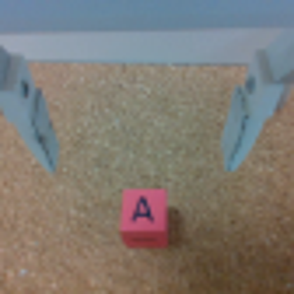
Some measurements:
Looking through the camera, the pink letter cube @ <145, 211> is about 27.7 cm away.
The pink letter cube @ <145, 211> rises 3.5 cm from the work surface.
